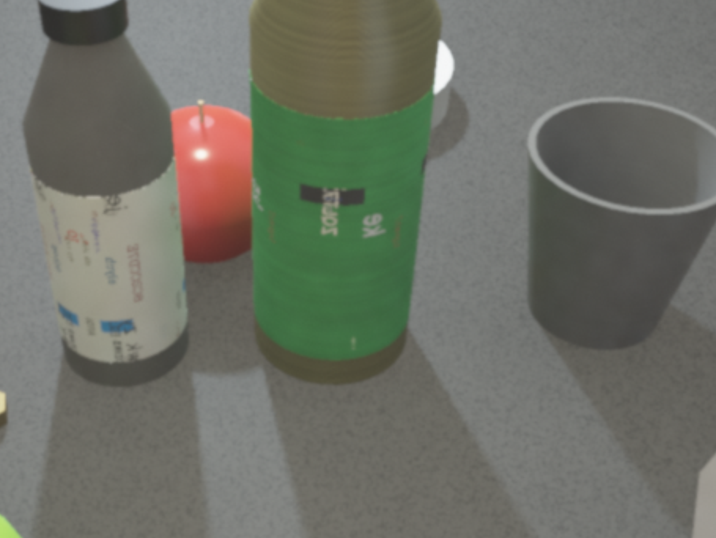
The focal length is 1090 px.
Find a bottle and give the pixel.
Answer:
(106, 187)

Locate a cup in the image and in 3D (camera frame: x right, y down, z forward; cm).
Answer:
[609,249], at (9.9, -0.7, 43.8)

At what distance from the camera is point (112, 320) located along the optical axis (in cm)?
42.6

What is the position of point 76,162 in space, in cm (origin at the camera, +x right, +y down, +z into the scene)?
(-9.9, -3.7, 37.9)

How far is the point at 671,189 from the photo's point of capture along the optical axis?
1.609 ft

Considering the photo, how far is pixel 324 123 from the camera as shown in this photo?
1.237 feet

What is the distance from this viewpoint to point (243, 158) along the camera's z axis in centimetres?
47.8

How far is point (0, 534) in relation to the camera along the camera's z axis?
1.078 ft

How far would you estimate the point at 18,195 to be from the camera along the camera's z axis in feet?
1.81

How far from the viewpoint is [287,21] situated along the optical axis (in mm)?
364

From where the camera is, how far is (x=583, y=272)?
1.487 feet

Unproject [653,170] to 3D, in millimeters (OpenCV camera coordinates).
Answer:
(130, -43, 494)
